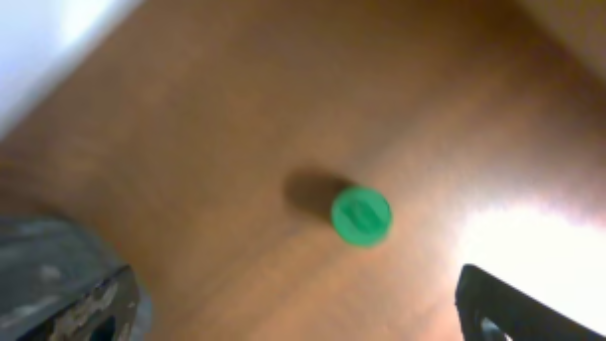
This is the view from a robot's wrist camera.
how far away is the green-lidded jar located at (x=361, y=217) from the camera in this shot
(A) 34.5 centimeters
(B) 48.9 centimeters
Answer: (A) 34.5 centimeters
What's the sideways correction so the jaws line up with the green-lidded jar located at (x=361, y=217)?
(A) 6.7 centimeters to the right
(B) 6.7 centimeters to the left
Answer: (A) 6.7 centimeters to the right
